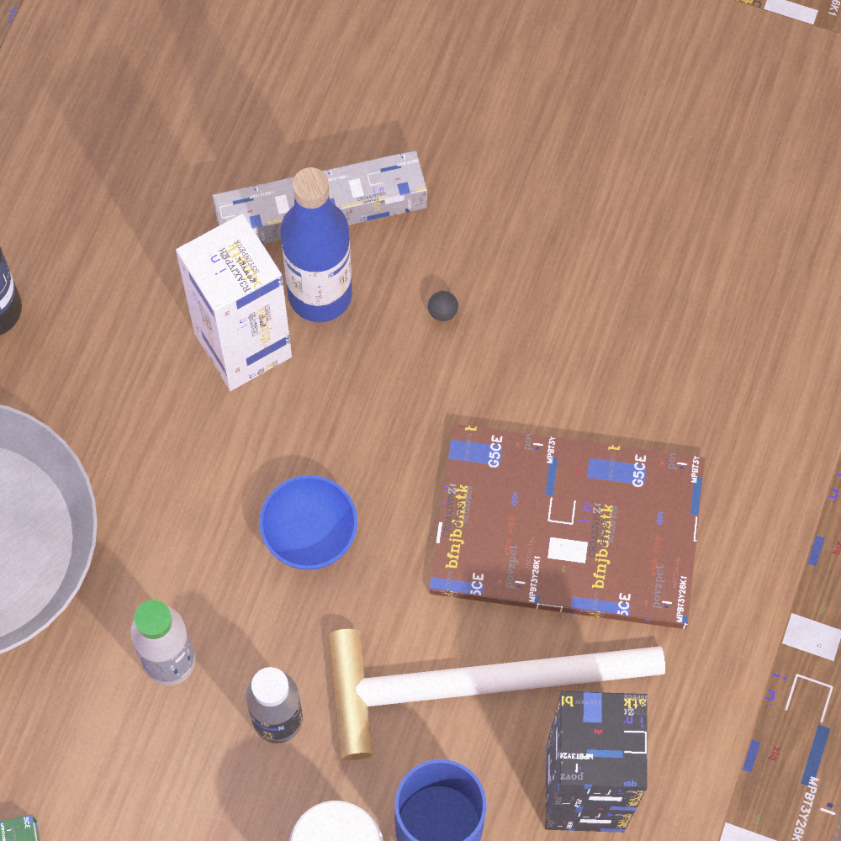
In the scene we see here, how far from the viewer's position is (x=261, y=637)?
2033 millimetres

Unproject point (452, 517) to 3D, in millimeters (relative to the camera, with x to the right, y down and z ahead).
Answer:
(28, 87, 2056)

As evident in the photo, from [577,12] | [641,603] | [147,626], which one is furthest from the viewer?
[577,12]

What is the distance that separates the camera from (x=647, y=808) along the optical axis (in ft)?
6.508

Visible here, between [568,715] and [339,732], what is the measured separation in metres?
0.264

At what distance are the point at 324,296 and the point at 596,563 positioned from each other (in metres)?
0.343

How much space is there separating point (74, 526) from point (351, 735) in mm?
315

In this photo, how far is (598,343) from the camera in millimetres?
2132

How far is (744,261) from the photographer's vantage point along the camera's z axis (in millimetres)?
2161

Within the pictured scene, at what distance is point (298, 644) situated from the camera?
2.031 m

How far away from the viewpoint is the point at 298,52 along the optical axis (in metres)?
2.234

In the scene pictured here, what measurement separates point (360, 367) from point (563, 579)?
0.904ft

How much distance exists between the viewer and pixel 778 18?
88.60 inches

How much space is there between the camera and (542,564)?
2041 millimetres

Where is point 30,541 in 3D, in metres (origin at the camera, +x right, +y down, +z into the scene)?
(-0.348, 0.108, 2.058)

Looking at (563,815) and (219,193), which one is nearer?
(563,815)

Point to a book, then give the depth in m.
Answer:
(568, 526), 2.053 m

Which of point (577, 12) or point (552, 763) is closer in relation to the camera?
point (552, 763)
